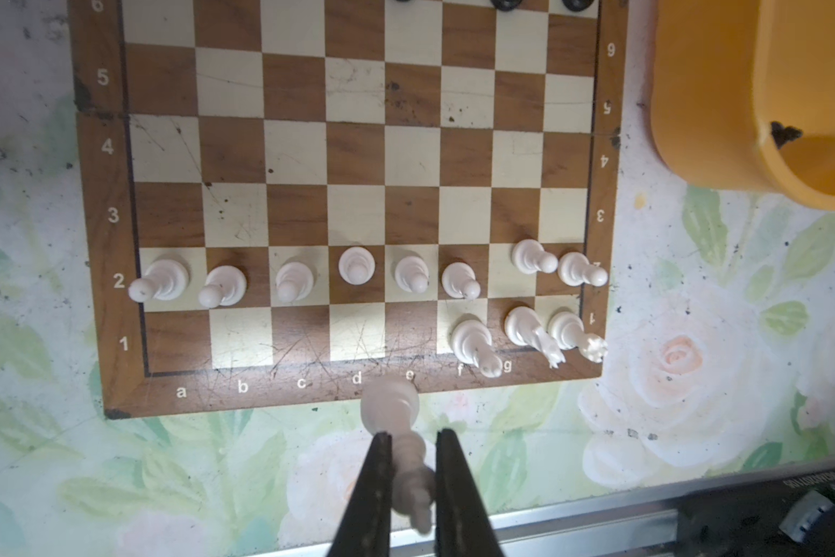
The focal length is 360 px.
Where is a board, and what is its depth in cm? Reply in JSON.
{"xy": [358, 161], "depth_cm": 16.2}
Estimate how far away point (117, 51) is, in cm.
14.2
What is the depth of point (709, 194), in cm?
21.4
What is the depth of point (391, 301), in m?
0.171
